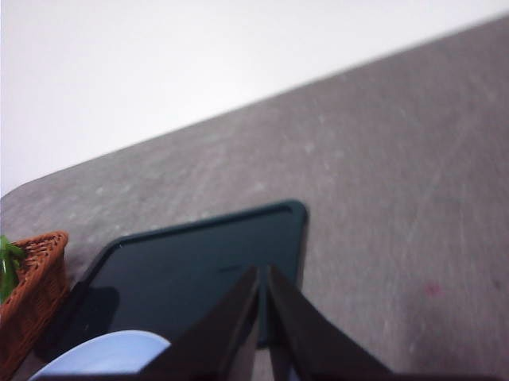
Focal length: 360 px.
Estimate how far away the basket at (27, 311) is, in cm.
37.6
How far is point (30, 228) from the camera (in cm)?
65.1
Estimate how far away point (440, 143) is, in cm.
36.8
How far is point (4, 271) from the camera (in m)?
0.408
